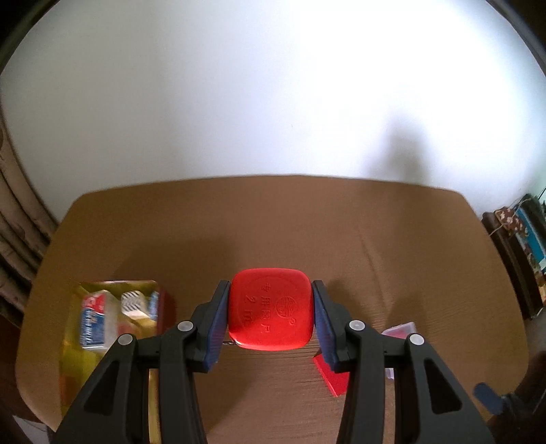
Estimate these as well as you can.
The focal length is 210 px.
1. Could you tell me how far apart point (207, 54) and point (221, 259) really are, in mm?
364 mm
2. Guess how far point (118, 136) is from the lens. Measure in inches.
Roughly 15 in from the viewpoint.
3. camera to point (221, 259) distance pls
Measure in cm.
About 34 cm.
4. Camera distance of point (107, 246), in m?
0.35 m or so.
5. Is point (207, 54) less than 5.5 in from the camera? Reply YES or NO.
NO
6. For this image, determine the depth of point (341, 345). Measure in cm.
Roughly 7 cm.
